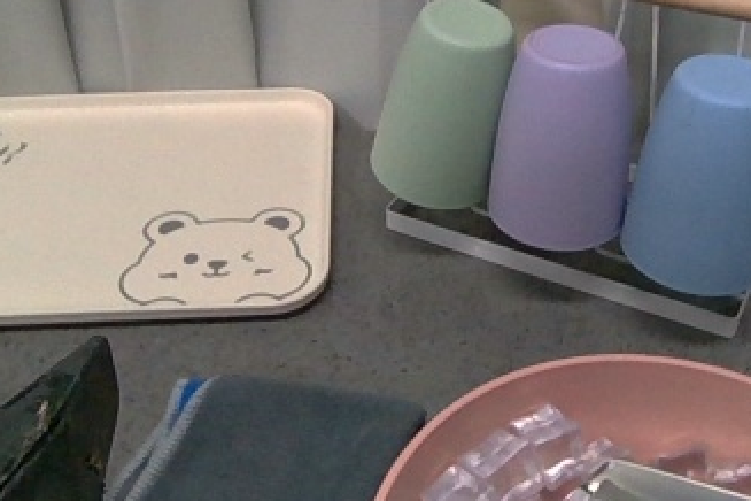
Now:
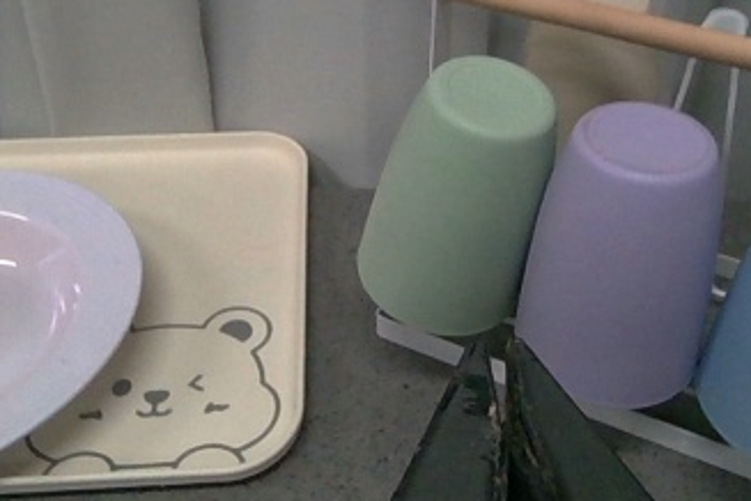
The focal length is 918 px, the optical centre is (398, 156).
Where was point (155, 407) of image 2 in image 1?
[216, 271]
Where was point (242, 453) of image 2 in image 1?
[282, 299]
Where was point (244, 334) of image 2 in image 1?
[283, 225]
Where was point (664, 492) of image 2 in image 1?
[601, 326]
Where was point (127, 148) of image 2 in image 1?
[187, 100]
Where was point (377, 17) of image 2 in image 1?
out of view
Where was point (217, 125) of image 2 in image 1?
[260, 82]
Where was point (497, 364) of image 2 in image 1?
on the gripper
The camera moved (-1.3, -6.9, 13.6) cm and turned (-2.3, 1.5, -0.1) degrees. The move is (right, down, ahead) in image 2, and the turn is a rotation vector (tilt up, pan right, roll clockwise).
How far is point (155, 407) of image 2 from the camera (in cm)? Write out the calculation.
Same point in image 1: (216, 271)
Lens distortion: small
With the camera's turn undone = (216, 271) rotated by (2.3, -1.5, 0.1) degrees = (192, 234)
Parallax in y = 234 - 407 = -173 px
Pixels from centre = 234 - 156 = 78 px
Depth = (focal length * move down - pixels from centre * move ahead) / parallax = (918 * (-6.9) - 78 * 13.6) / (-173) = (-6334.2 - 1060.8) / (-173) = -7395 / (-173) = 42.7 cm
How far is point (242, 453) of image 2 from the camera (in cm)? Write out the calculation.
Same point in image 1: (282, 299)
Lens distortion: small
With the camera's turn undone = (282, 299) rotated by (2.3, -1.5, 0.1) degrees = (258, 262)
Parallax in y = 262 - 453 = -191 px
Pixels from centre = 262 - 156 = 106 px
Depth = (focal length * move down - pixels from centre * move ahead) / parallax = (918 * (-6.9) - 106 * 13.6) / (-191) = (-6334.2 - 1441.6) / (-191) = -7775.8 / (-191) = 40.7 cm
